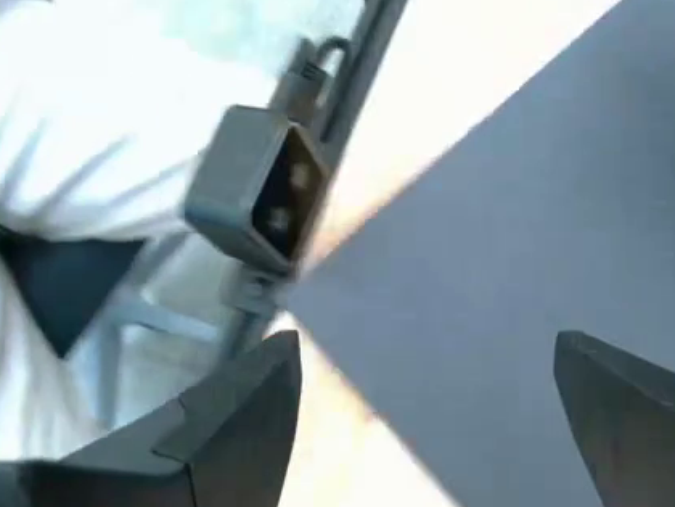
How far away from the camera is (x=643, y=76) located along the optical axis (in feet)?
0.682

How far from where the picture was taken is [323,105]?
0.235 meters

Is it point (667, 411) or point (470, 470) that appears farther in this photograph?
point (470, 470)

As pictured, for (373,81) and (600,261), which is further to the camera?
(373,81)

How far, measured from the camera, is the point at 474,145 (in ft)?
0.706

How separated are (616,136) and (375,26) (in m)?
0.122

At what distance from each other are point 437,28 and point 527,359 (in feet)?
0.522

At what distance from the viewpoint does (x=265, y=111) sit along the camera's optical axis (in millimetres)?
182

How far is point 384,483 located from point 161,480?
5.77 inches

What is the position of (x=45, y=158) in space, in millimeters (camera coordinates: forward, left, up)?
(277, 146, 48)

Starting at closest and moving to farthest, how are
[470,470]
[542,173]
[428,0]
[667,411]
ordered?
[667,411] → [470,470] → [542,173] → [428,0]

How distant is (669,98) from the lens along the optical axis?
7.94 inches

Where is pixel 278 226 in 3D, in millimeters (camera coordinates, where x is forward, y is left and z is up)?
(190, 20, 10)

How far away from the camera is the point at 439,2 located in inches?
9.82

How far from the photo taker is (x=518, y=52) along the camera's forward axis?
0.228m

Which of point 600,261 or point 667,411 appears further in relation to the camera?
point 600,261

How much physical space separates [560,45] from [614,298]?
117 millimetres

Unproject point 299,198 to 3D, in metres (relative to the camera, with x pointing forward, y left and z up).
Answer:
(0.198, 0.014, 0.020)

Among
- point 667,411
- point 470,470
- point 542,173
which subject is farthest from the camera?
point 542,173

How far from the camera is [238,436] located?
69 mm

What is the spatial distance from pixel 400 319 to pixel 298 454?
2.46 inches

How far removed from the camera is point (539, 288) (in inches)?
7.37

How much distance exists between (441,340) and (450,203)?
0.056 m
